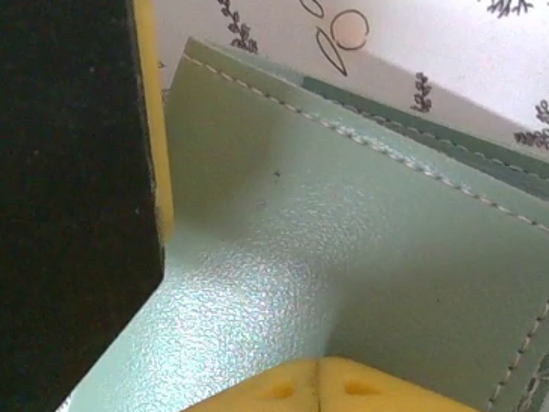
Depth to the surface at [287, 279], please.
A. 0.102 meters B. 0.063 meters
A

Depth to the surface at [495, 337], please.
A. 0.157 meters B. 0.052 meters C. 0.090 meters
C

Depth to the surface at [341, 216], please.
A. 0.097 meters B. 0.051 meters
A

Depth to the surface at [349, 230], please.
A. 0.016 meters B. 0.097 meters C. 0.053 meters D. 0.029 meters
B

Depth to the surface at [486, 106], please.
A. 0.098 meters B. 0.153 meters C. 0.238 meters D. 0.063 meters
A

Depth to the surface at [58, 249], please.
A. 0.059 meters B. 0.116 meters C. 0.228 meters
A

